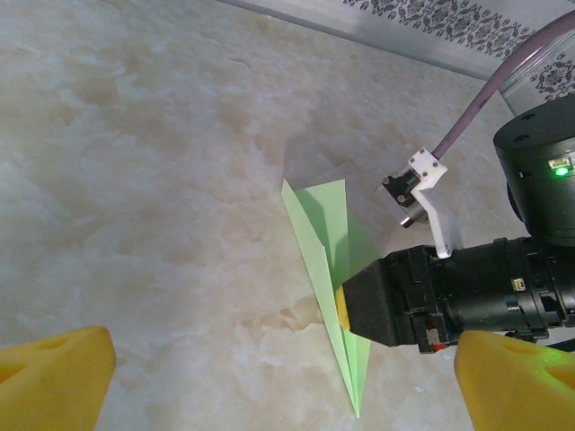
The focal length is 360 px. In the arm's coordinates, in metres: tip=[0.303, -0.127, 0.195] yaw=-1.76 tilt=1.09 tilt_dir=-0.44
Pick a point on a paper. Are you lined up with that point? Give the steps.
Paper: at (336, 247)
Where the gripper would land if lowered straight down: (164, 406)
Offset right in the picture ≈ 0.116 m
Offset up in the picture ≈ 0.126 m
Picture right, in the arm's axes = (cos(yaw), sin(yaw)) = (cos(-1.76), sin(-1.76)) = (-0.188, -0.982)
Picture up, in the arm's axes = (-sin(yaw), cos(yaw)) = (0.982, -0.188)
Move = offset right × picture right + offset up × picture up = 0.116 × (-0.188, -0.982) + 0.126 × (0.982, -0.188) = (0.102, -0.138) m
New position = tip + move = (0.303, -0.127) + (0.102, -0.138) = (0.405, -0.265) m
Length of the move = √(0.102² + (-0.138)²) = 0.172 m
Lined up (within 0.02 m)? 0.172 ≥ 0.02, so no
